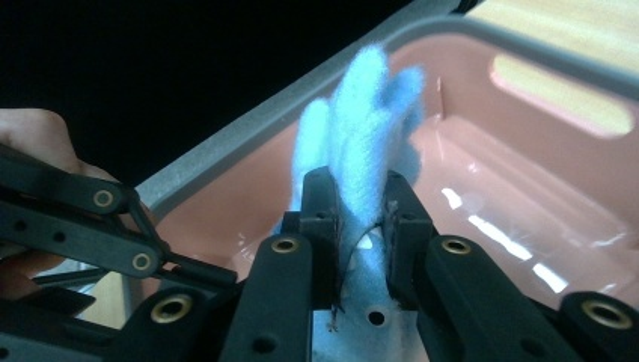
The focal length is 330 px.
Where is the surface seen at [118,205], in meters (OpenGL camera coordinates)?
(-0.060, -0.008, -0.097)

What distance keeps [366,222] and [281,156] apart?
0.17m

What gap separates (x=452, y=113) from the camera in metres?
0.27

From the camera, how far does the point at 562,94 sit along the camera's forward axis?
0.590 feet

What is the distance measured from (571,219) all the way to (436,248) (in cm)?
18.9

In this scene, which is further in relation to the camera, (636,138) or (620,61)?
(620,61)

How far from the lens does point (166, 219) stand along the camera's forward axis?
0.22 m

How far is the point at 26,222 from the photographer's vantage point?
9.1 centimetres

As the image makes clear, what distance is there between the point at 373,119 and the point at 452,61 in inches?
7.48

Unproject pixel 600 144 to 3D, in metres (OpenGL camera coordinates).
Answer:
(0.151, 0.020, -0.174)

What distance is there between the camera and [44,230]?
0.09 meters

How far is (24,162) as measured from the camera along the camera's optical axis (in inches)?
3.67

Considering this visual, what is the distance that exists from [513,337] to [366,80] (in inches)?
2.31

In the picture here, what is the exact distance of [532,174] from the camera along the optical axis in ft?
0.73

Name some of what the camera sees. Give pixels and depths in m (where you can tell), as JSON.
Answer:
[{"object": "blue glove", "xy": [362, 136]}, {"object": "bin", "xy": [528, 210], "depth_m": 0.212}]

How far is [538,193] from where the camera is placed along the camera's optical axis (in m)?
0.21

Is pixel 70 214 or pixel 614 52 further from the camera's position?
pixel 614 52

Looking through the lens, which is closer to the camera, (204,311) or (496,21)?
(204,311)
